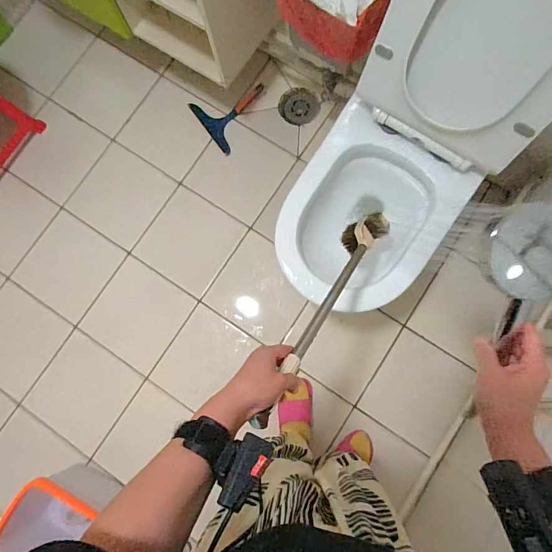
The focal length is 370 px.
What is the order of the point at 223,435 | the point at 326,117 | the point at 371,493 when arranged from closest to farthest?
the point at 223,435, the point at 371,493, the point at 326,117

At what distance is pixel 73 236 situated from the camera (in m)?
1.290

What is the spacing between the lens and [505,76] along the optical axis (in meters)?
0.658

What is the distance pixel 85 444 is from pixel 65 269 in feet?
1.914

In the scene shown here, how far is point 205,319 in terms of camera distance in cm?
123.2

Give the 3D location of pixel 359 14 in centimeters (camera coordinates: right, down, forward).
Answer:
(18.7, -58.8, 83.3)

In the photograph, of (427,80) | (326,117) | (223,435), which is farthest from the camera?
(326,117)

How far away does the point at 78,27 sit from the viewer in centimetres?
132.5

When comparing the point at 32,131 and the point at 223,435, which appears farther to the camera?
the point at 32,131

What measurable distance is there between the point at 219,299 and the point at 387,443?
2.292 ft

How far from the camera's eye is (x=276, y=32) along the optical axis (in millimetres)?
1132

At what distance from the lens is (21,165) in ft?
4.297

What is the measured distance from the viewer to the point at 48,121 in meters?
1.303

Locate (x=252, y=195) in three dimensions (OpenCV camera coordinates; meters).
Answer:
(-0.081, -0.277, 1.285)

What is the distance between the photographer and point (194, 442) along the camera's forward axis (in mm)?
359

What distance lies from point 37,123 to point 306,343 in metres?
1.321

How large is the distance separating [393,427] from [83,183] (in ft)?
4.388

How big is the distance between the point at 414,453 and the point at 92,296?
116.0 cm

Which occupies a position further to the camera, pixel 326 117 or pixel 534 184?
pixel 326 117

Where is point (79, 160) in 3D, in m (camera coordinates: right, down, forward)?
(-0.701, -0.412, 1.322)

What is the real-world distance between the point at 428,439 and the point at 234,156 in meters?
1.113

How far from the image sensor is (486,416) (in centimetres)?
39.2

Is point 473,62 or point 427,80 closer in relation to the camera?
point 473,62
